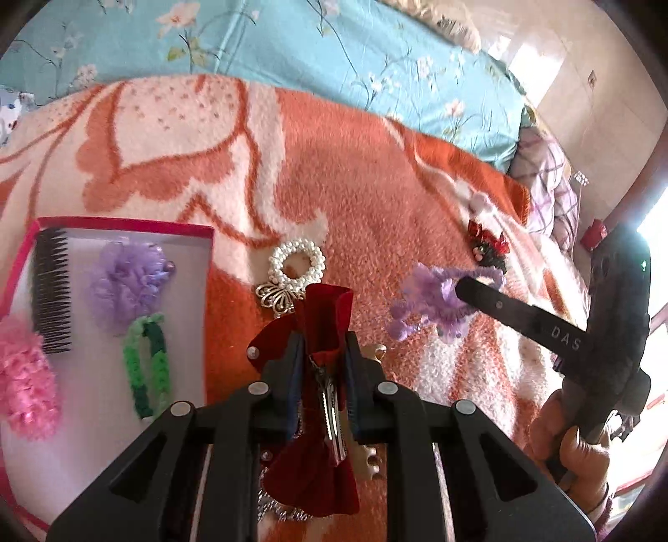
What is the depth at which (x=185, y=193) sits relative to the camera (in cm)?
24.7

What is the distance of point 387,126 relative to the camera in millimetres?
412

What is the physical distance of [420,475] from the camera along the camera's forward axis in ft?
0.140

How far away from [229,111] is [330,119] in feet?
0.514

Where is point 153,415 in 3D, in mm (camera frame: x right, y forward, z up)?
(-114, 127, -97)

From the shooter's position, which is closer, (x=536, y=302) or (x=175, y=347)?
(x=175, y=347)

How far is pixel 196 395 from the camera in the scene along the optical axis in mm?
153

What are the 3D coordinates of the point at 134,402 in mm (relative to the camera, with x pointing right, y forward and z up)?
(-129, 126, -89)

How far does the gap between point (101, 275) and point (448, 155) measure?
636 millimetres

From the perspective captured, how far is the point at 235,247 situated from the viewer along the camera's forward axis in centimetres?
25.2

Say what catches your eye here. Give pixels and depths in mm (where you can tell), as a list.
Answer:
- red bow clip (322, 329): 112 mm
- pearl ring (297, 263)

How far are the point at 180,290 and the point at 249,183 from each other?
0.537ft

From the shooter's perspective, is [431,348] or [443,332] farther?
[431,348]

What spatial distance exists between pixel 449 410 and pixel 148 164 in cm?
34.6

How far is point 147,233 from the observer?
194 mm

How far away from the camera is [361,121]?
0.382 metres

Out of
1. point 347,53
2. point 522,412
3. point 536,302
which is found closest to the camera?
point 522,412

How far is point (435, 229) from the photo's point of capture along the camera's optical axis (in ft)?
1.107
